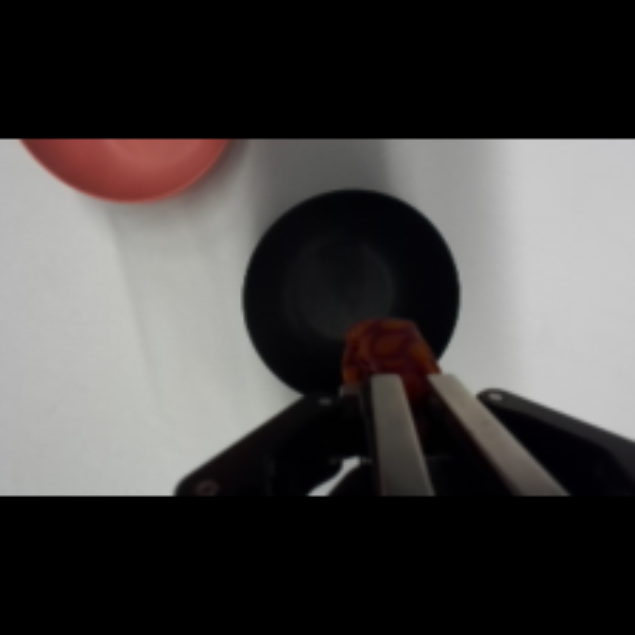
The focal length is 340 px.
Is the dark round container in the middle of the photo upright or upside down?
upright
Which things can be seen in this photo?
A black bowl, part of a pink-red bowl, a gripper and a reddish-brown patterned object are on or above a white surface.
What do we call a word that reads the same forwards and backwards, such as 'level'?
A word that reads the same in both directions is called a palindrome.
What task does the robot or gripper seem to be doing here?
moving an object into or out of a bowl
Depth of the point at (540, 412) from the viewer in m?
0.098
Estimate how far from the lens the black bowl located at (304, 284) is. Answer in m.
0.328
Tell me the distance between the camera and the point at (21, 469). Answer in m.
0.353
